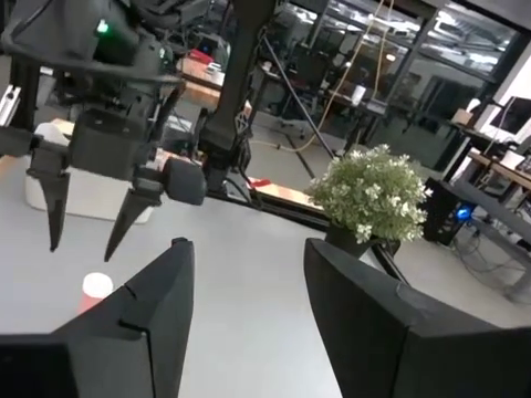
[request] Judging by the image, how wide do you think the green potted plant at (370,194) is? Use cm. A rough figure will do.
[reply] About 16 centimetres
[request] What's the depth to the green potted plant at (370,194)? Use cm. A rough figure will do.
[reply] About 54 centimetres
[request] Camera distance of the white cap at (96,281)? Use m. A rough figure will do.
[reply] About 0.37 metres
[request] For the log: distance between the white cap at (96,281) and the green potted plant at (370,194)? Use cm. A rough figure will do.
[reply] About 40 centimetres
